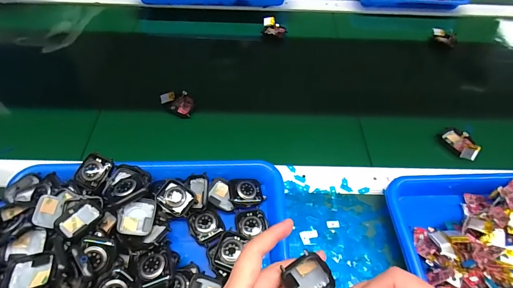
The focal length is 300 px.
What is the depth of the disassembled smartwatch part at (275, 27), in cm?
59.7
